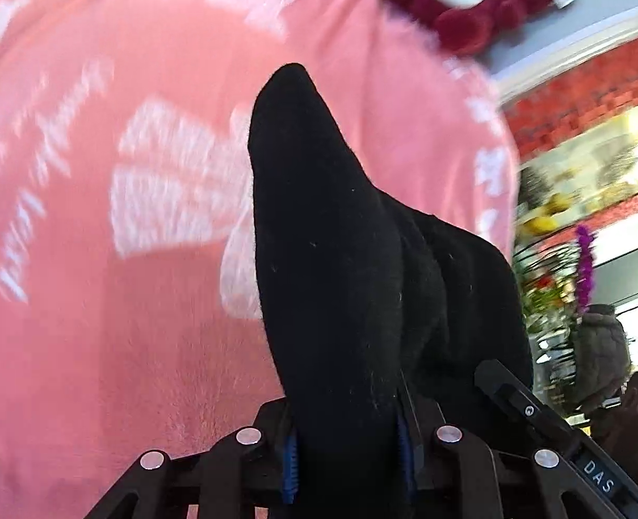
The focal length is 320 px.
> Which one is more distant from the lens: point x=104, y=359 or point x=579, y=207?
It would be point x=579, y=207.
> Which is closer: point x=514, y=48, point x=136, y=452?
Closer: point x=136, y=452
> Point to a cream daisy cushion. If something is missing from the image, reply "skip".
skip
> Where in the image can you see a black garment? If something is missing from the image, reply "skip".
x=345, y=277
